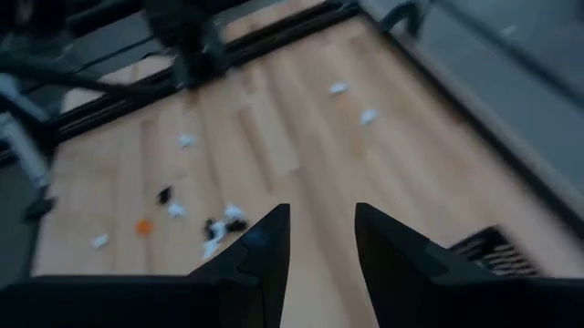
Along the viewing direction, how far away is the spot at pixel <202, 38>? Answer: 58.1 cm
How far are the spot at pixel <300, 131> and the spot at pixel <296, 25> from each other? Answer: 30.3 cm
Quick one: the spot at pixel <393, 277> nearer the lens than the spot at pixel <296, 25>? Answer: yes
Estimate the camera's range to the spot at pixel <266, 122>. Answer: 54.5 cm
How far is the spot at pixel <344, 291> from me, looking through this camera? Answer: 36.6 cm
